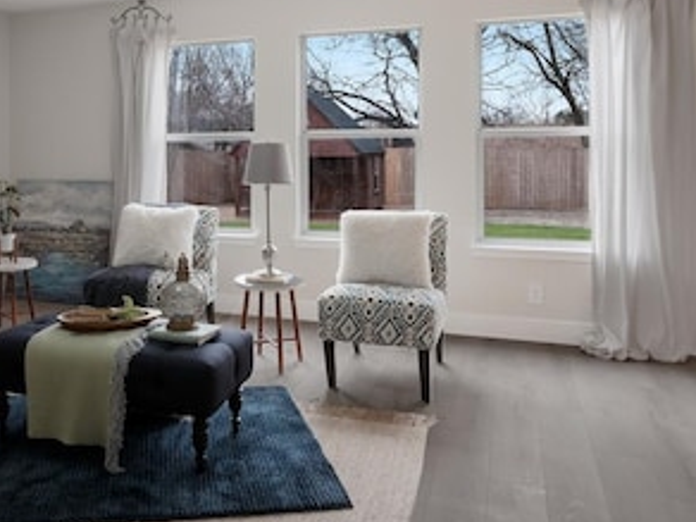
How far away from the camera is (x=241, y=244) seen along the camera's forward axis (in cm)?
518

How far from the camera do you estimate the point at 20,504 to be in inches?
91.7

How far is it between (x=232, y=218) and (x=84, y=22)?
210 cm

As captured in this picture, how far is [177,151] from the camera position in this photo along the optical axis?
5305 millimetres

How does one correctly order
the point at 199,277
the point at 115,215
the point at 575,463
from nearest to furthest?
the point at 575,463, the point at 199,277, the point at 115,215

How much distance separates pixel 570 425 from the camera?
11.1ft

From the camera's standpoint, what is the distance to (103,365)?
2599mm

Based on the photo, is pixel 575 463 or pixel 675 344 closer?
pixel 575 463

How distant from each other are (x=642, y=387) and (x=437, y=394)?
1.13 meters

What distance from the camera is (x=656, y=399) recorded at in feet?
12.5

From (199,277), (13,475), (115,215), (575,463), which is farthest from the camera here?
(115,215)

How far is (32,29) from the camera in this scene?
5.31m

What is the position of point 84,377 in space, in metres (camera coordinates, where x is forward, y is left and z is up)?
(2.61, 1.05, -0.46)

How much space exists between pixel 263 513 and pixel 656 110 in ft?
11.1

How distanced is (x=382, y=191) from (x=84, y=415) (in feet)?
9.46

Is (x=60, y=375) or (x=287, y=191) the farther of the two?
(x=287, y=191)

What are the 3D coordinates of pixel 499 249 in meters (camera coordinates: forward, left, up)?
(4.77, -0.97, 0.11)

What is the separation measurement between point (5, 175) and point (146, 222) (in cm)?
201

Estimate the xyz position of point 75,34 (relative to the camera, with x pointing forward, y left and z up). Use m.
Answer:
(5.22, 2.32, 1.92)

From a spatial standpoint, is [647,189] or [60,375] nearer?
[60,375]

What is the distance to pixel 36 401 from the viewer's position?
105 inches

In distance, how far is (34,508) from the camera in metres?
2.31

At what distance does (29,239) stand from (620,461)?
456 cm
